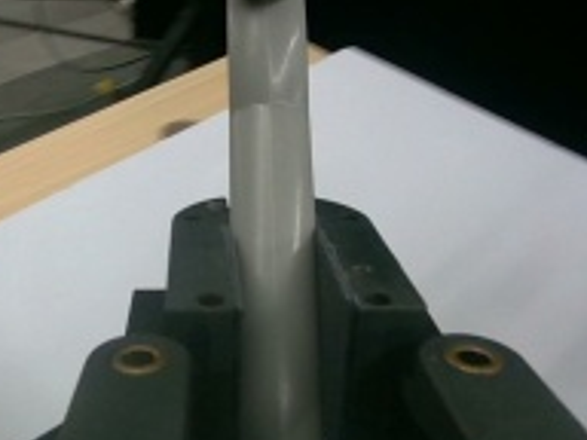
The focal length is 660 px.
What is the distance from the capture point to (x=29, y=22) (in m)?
1.946

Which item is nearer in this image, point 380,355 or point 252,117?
point 380,355

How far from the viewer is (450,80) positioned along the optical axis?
3.909 ft

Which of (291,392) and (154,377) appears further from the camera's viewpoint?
(291,392)

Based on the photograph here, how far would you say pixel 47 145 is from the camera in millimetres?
583

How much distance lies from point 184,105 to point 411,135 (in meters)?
0.227

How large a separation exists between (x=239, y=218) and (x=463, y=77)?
1.132 metres

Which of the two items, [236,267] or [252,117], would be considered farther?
[252,117]

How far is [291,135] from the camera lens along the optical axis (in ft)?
0.374

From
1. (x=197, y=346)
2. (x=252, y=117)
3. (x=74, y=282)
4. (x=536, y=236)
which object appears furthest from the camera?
(x=536, y=236)

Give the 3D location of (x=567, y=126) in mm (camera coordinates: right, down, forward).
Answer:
(416, -144, 1073)

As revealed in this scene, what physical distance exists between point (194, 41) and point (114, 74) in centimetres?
30.7

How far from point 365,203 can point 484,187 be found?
0.388ft

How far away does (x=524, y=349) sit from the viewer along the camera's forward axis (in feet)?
1.586

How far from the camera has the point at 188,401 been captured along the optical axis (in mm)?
65

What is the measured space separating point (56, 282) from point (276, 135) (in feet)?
1.243

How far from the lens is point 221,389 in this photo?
7.9 cm

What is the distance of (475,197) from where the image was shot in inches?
23.73

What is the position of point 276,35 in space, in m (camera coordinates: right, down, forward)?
(-0.003, -0.033, 0.120)

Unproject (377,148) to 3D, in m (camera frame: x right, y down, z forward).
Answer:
(0.077, -0.068, 0.634)

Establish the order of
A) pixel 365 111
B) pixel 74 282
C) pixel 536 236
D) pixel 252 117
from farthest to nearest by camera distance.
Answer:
pixel 365 111
pixel 536 236
pixel 74 282
pixel 252 117

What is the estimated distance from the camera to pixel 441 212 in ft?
1.904

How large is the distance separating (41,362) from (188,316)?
363 millimetres
